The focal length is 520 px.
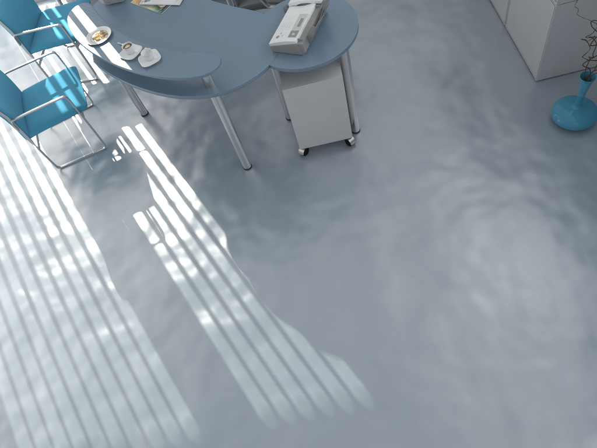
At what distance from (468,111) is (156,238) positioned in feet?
7.17

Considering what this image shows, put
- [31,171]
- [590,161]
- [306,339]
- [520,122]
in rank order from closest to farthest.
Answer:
[306,339], [590,161], [520,122], [31,171]

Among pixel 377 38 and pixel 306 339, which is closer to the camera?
pixel 306 339

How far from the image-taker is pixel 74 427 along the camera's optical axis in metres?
2.80

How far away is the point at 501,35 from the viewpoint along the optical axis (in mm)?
3645

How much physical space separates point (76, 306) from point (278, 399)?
1431mm

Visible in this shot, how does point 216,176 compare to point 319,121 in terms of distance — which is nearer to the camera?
point 319,121

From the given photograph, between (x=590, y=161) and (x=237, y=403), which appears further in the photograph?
(x=590, y=161)

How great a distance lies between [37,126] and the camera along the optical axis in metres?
3.51

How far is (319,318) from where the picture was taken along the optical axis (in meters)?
2.84

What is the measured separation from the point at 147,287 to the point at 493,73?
2.66 m

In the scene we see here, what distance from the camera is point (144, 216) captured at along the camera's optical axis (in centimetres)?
344

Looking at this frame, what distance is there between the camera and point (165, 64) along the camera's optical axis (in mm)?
2787

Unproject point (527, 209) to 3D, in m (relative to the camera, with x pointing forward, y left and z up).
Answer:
(2.93, -1.30, 0.08)

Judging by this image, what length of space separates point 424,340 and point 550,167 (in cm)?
131

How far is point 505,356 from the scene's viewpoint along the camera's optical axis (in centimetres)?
255

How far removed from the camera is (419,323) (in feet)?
8.92

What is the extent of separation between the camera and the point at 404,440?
2449 mm

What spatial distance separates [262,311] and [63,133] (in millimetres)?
2288

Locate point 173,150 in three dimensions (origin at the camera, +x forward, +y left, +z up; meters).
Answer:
(3.70, 0.89, 0.53)

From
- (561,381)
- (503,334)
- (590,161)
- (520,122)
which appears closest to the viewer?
(561,381)

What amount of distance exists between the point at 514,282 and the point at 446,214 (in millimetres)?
535

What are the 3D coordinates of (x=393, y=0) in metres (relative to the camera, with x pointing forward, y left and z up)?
(4.05, -0.74, 1.75)
